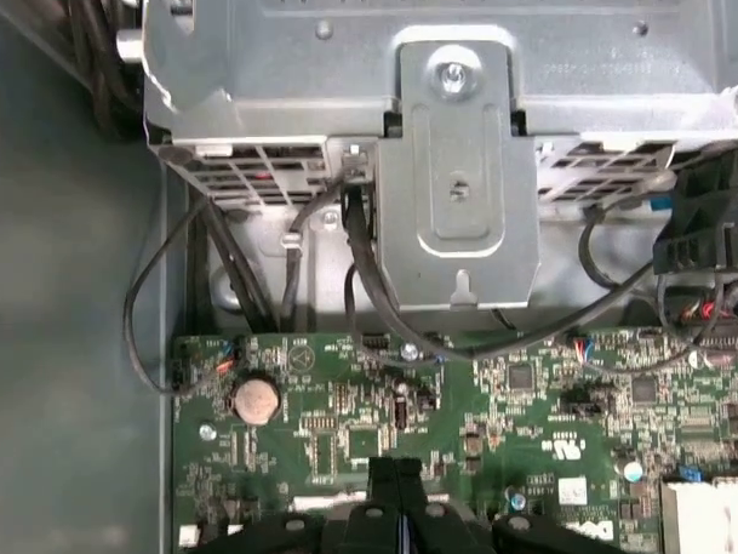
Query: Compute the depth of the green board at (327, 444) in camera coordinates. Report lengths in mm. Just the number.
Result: 220
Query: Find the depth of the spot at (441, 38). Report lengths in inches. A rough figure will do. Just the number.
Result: 6
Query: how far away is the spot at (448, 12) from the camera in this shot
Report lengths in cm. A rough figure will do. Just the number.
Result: 15
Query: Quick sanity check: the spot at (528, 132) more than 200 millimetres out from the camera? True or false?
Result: False.
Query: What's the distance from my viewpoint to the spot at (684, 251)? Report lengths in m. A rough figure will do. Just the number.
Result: 0.17
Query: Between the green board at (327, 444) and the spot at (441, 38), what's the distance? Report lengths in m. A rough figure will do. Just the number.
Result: 0.17
